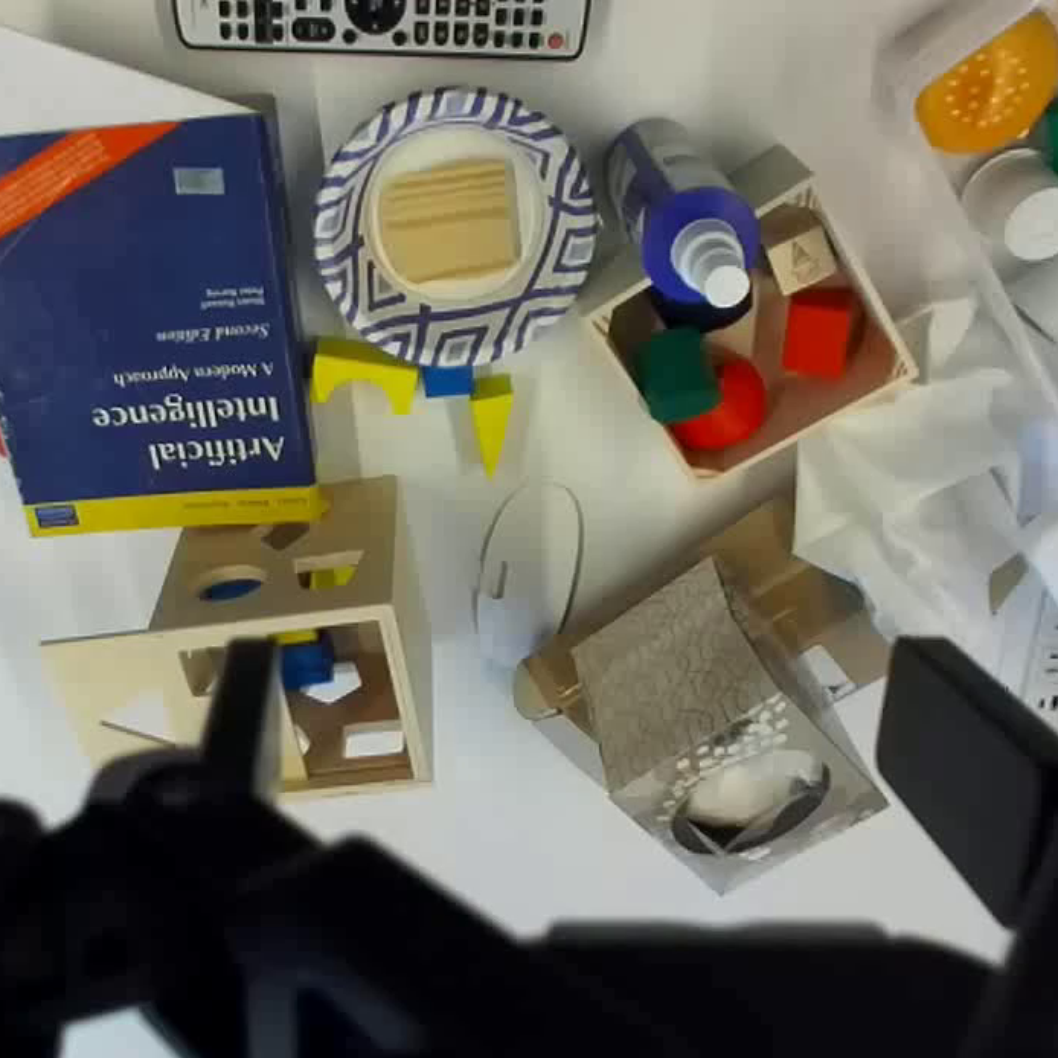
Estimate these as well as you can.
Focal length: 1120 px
<question>Planning a pinch grasp on the patterned plate: how wide is it? Use centimeters. Just the number.</question>
<answer>15.2</answer>
<question>Judging from the image, how far is the wooden shape-sorter crate near x=298, y=566 from the patterned plate near x=359, y=275? Use centimeters. Just the number.</question>
<answer>16.9</answer>
